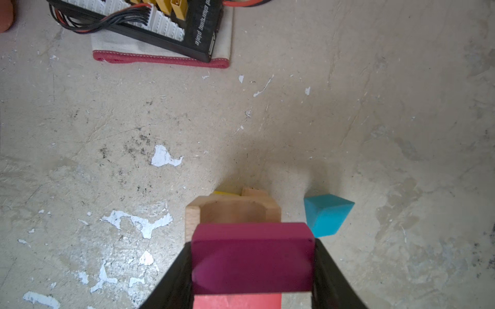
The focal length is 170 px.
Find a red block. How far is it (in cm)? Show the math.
Position in the image: (248, 258)
Endpoints: (191, 259), (313, 257)
Apparent span = sqrt((313 - 191)**2 + (259 - 257)**2) = 122 px
Real span ~ 5.4 cm
Distance from the camera = focal length * real span / apparent span = 170 * 5.4 / 122 = 7.5 cm
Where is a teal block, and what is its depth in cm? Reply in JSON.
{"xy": [327, 208], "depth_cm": 14.5}
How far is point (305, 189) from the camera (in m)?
0.183
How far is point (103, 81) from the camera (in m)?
0.176
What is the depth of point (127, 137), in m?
0.177
